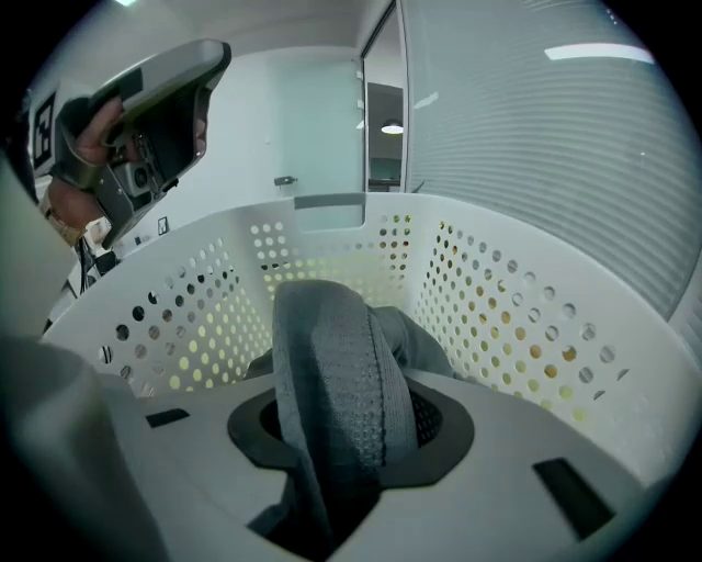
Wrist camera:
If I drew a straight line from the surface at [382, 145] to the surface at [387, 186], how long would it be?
45 centimeters
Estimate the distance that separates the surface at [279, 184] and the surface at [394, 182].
125 centimeters
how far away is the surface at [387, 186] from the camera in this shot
172 centimeters
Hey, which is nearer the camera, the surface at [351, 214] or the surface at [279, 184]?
The surface at [279, 184]
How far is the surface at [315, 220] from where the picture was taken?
174 centimeters
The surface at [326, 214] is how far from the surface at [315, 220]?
14 centimeters
